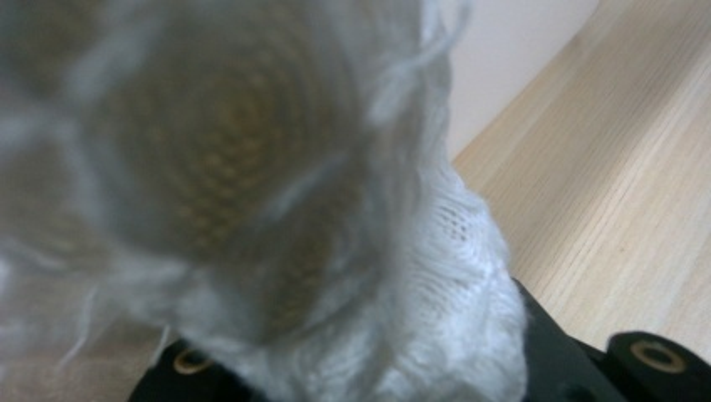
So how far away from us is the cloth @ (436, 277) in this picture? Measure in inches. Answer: about 2.5 in
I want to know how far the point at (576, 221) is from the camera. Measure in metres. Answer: about 0.155 m
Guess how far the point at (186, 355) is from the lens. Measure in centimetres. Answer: about 6.3 cm
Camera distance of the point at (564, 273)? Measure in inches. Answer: about 5.8 in
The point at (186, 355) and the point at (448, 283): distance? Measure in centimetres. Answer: about 4.7 cm
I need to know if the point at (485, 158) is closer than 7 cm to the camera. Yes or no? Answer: no
